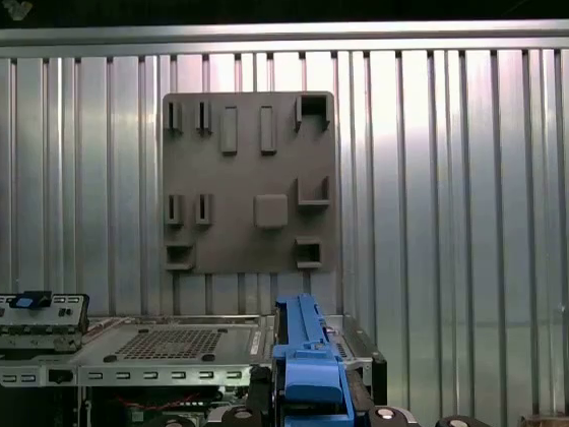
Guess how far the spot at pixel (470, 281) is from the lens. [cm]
49.5

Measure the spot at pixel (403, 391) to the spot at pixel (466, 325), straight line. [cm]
11.3

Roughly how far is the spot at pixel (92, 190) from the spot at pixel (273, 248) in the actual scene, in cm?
23.3

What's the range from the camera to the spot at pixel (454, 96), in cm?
50.0

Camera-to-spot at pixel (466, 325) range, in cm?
49.4

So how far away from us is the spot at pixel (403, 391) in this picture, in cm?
49.1

